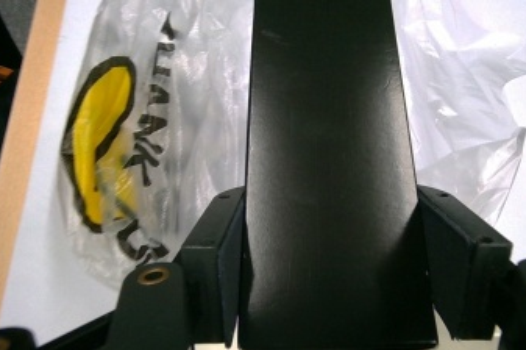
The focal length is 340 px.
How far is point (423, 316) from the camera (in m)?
0.079
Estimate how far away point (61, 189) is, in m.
0.171
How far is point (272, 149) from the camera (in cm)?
9.5
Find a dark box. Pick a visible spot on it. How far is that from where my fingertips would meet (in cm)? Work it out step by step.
Where the fingertips would meet: at (329, 207), depth: about 11.2 cm
Dark box: at (326, 171), depth: about 9.3 cm
Forward = object depth - fingertip depth = 9.3 - 11.2 = -1.9 cm
Right of the fingertips: about -0.2 cm
Down from the fingertips: about -1.1 cm
Distance = sqrt(forward^2 + right^2 + down^2) = sqrt((-1.9)^2 + (-0.2)^2 + (-1.1)^2) = 2.2 cm
